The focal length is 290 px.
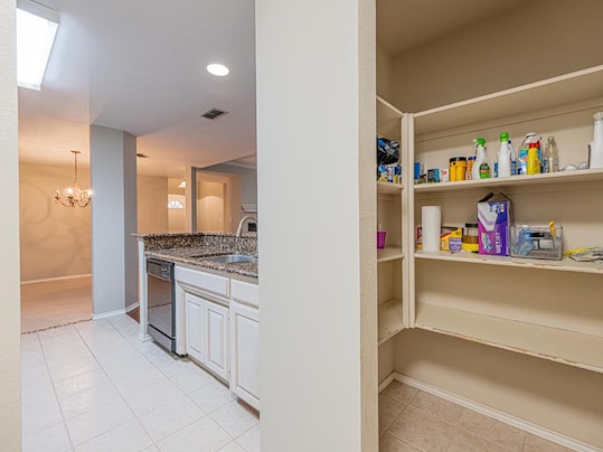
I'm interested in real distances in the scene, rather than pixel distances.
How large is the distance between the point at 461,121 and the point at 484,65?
1.26 feet

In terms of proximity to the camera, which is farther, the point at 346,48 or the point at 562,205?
the point at 562,205

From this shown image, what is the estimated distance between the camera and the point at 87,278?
634 cm

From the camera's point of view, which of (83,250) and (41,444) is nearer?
(41,444)

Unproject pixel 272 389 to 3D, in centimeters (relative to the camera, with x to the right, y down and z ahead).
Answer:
(-13, 77, 136)

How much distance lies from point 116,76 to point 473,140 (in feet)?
8.97

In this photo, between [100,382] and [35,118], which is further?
[35,118]

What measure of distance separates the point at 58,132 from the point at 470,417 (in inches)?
208

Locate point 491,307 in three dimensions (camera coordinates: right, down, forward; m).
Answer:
(1.10, 0.47, 1.62)

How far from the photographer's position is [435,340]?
186 cm

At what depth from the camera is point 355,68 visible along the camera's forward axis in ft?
3.35

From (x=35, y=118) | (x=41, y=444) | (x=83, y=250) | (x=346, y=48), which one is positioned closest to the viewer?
(x=346, y=48)

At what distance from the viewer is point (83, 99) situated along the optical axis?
111 inches

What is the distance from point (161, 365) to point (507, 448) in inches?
96.2

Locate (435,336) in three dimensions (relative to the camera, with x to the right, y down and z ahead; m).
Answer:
(0.89, 0.73, 1.87)

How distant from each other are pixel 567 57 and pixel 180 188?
884 centimetres

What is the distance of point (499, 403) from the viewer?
63.5 inches

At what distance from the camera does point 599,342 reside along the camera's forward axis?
1266 millimetres

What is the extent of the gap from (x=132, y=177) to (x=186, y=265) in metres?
2.28

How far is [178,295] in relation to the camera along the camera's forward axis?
8.13ft

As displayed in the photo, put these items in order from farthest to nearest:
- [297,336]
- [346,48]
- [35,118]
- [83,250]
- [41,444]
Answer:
1. [83,250]
2. [35,118]
3. [41,444]
4. [297,336]
5. [346,48]

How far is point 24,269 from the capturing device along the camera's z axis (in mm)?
5746

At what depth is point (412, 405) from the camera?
1779 millimetres
